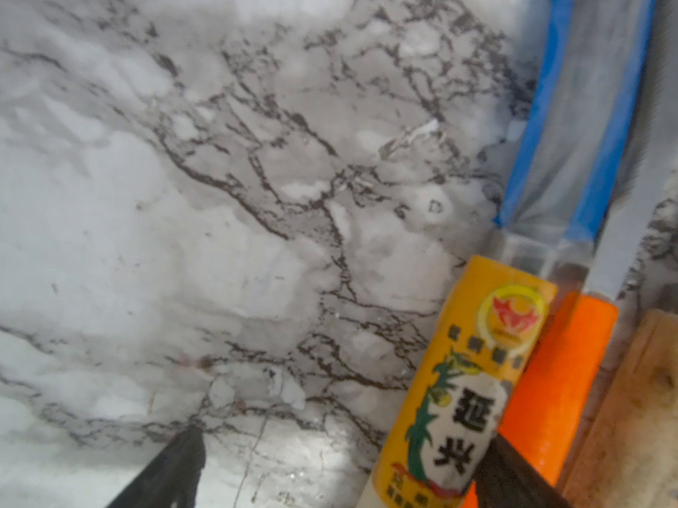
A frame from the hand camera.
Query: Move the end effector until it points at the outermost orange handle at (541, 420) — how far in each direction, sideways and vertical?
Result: Right: 2.3 inches, then up: 0.2 inches.
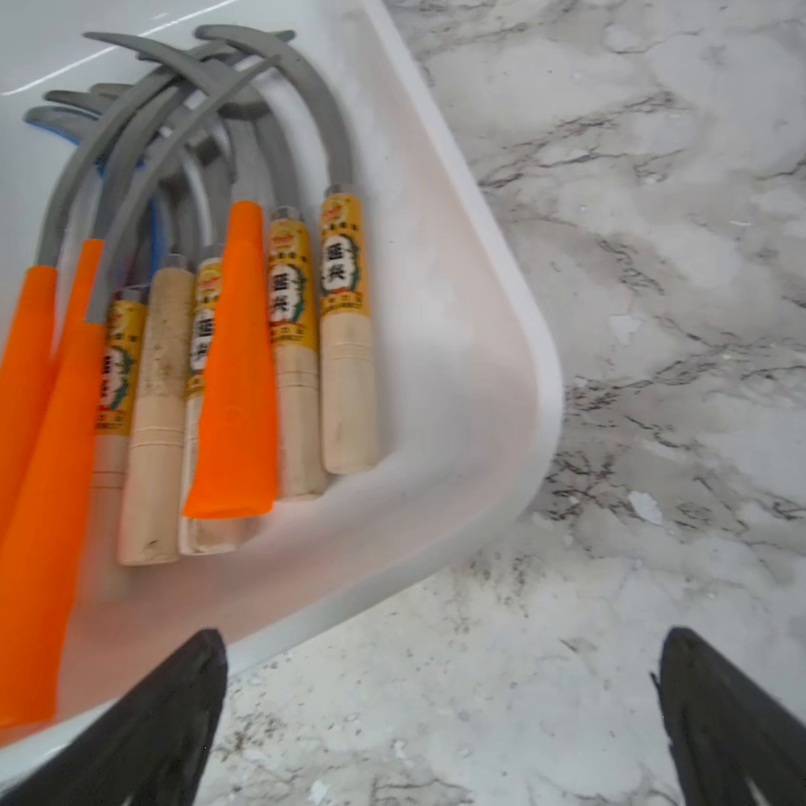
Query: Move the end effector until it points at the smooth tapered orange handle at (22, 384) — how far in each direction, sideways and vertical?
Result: Left: 7.0 inches, then up: 0.3 inches.
